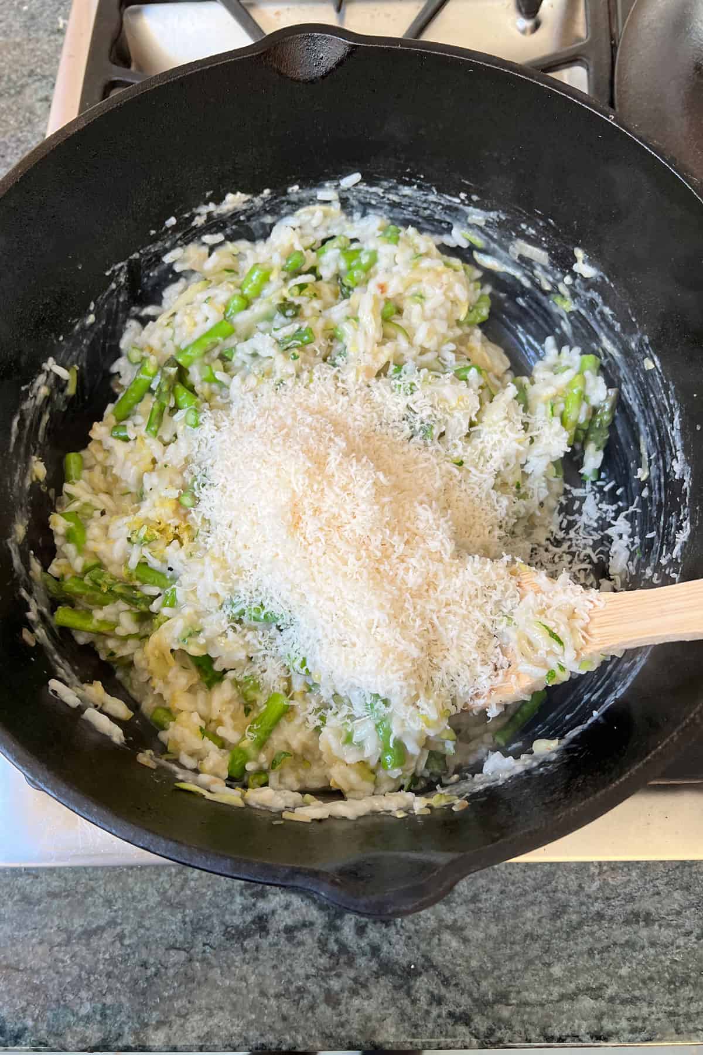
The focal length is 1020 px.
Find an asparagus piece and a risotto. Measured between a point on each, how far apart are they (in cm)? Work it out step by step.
Asparagus piece: pixel (599, 435), depth ≈ 42.8 cm
Risotto: pixel (321, 511), depth ≈ 36.8 cm
Gap in the image plane ≈ 11.9 cm
Depth gap = 42.8 - 36.8 = 6.0 cm
Distance = √(gap in the image plane² + depth gap²) = √(11.9² + 6.0²) = 13.3 cm
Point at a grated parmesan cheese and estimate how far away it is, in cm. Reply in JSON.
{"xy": [361, 540], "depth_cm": 36.4}
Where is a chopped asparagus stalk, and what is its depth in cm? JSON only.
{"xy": [257, 734], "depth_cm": 37.3}
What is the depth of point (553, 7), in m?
0.452
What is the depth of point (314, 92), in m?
0.392
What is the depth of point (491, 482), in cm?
40.7
